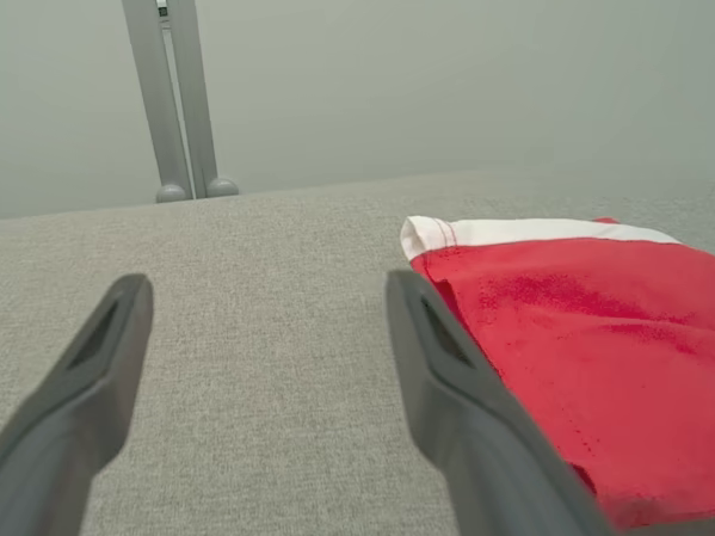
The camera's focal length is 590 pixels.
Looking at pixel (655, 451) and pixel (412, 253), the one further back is pixel (412, 253).
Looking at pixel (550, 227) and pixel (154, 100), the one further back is pixel (154, 100).
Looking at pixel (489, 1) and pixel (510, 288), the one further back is pixel (489, 1).
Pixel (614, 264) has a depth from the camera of 28.1 cm.
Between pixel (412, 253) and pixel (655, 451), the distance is 12.3 cm.
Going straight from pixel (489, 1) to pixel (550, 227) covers 48.1 cm.
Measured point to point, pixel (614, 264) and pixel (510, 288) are 5.5 cm apart.
